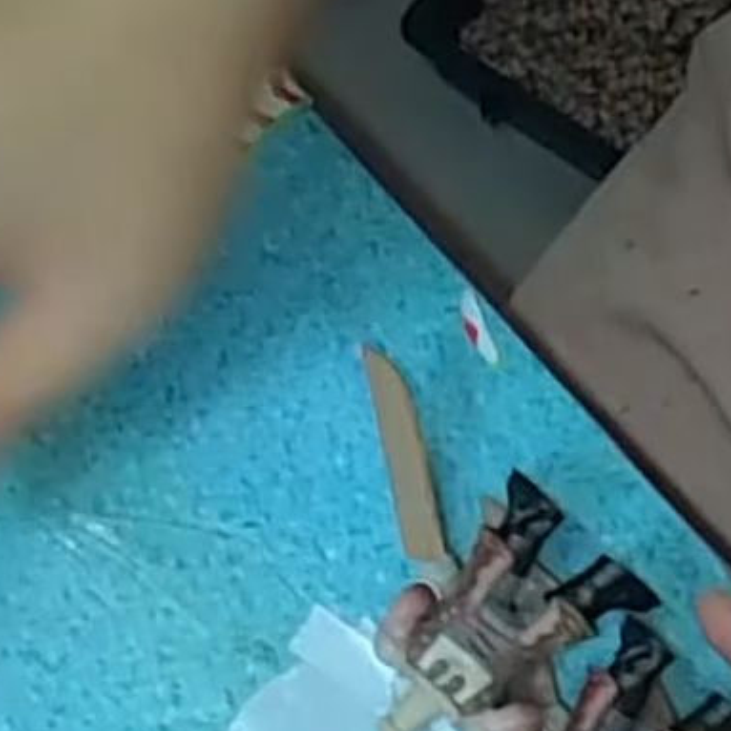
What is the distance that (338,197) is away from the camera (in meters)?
0.30

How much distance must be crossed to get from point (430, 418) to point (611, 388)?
0.554 feet

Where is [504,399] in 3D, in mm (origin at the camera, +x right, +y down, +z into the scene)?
(31, 8, 287)

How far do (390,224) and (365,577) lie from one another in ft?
0.26

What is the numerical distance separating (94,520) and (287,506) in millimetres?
42

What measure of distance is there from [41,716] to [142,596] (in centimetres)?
3.3

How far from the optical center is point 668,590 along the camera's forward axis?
0.28 m

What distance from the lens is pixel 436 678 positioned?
258 mm

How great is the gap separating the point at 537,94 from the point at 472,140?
6.3 cm

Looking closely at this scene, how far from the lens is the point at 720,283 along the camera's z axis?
0.42 metres

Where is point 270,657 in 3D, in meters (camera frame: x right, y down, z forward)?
(-0.020, 0.062, 0.276)

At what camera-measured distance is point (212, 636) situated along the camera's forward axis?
278 millimetres

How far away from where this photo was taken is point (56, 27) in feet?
0.69

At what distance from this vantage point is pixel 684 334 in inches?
16.77

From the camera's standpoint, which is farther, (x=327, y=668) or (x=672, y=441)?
(x=672, y=441)

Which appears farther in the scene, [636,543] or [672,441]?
[672,441]

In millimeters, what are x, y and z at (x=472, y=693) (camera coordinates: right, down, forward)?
(21, 65, 256)

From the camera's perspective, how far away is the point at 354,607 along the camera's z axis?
0.910 ft

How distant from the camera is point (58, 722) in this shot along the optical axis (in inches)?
10.84

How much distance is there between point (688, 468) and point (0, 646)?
24.1 cm
